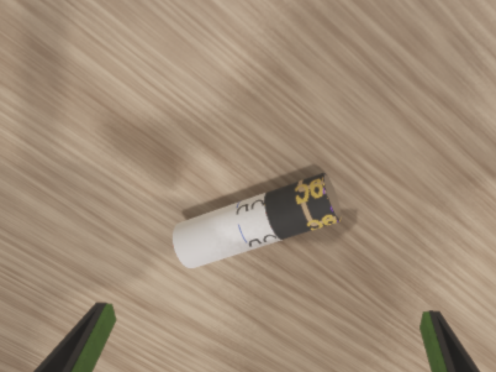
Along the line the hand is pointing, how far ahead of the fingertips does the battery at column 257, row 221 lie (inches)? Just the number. 1.7
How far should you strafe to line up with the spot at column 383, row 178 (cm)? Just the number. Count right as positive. 4.5
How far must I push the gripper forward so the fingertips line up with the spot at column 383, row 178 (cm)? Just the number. 6.0
